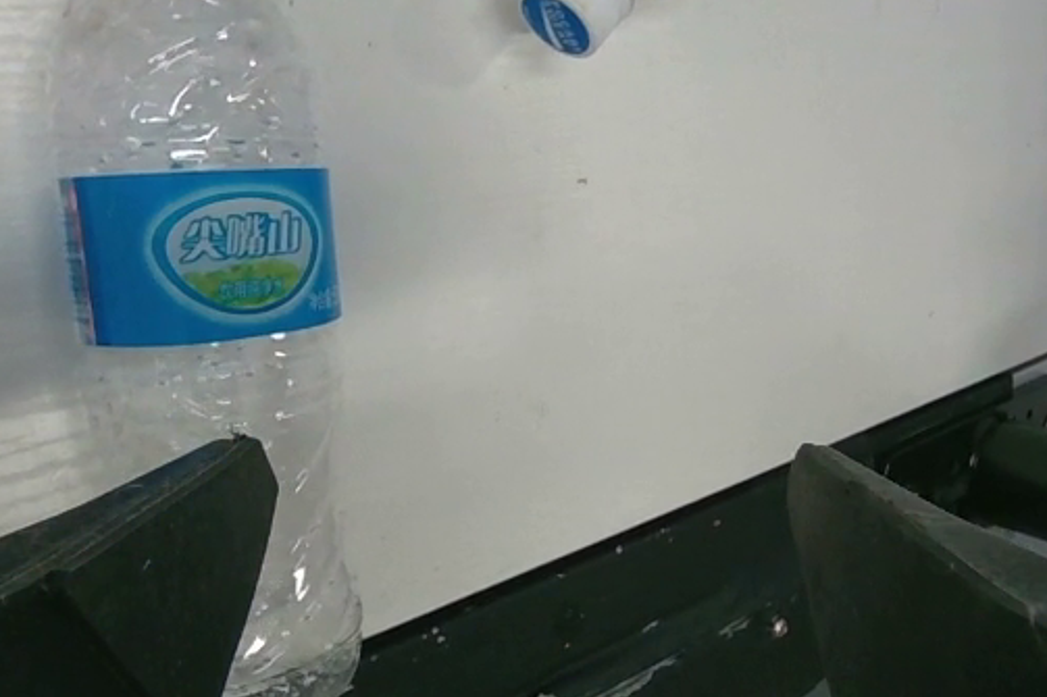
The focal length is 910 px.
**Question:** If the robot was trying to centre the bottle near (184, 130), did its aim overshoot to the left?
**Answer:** No.

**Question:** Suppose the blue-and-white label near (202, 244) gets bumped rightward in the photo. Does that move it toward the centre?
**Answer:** Yes.

